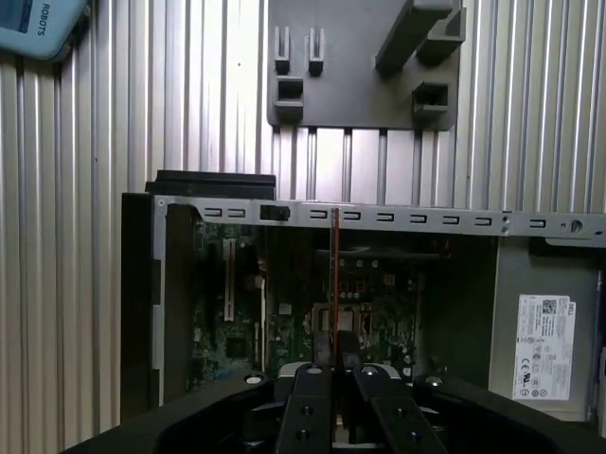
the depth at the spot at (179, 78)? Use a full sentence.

The z-distance from the camera to the spot at (179, 78) is 402 millimeters.

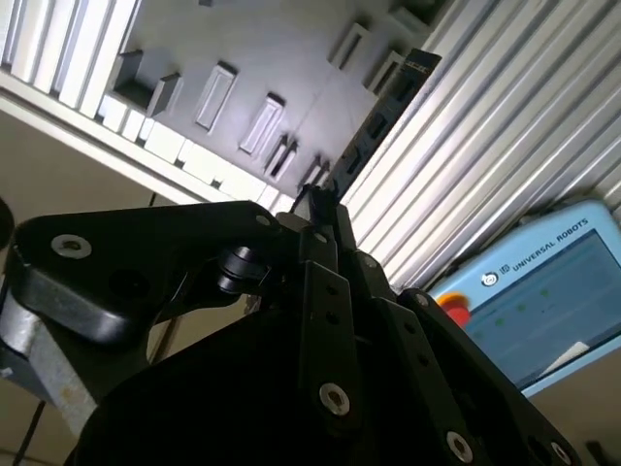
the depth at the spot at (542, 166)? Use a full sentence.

The z-distance from the camera to the spot at (542, 166) is 370 millimeters.

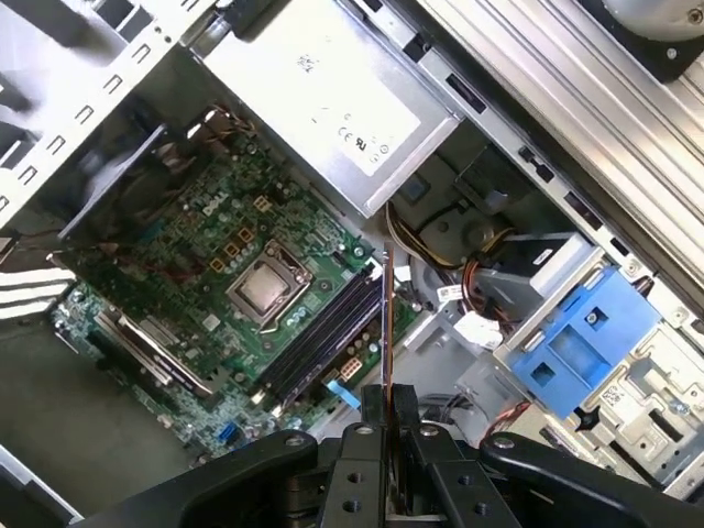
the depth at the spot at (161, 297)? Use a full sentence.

The z-distance from the camera to the spot at (161, 297) is 386 millimeters.

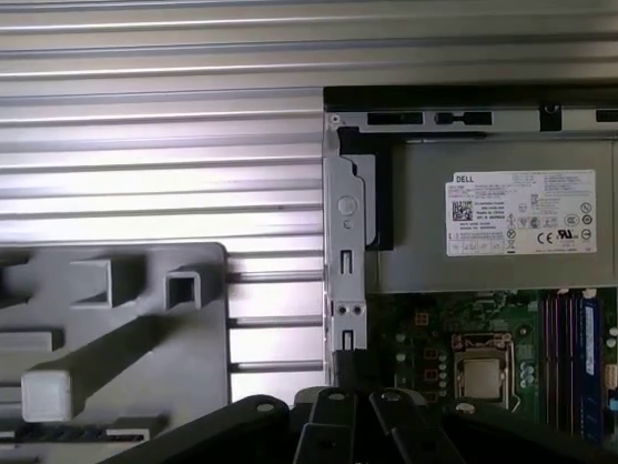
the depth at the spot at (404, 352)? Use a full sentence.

The z-distance from the camera to the spot at (404, 352) is 366 millimeters.

